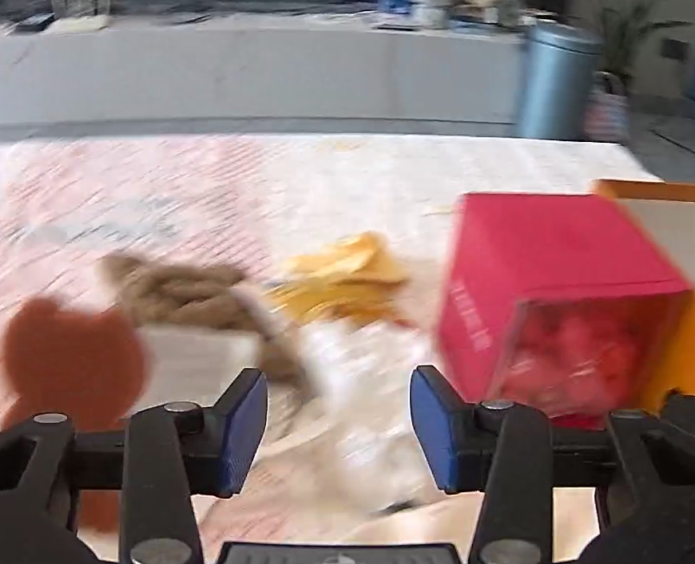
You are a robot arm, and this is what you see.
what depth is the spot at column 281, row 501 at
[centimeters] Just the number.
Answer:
31.5
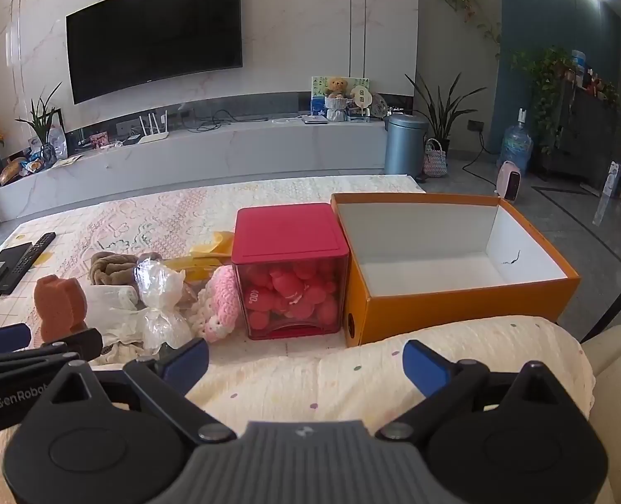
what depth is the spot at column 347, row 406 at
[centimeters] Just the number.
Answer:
16.5
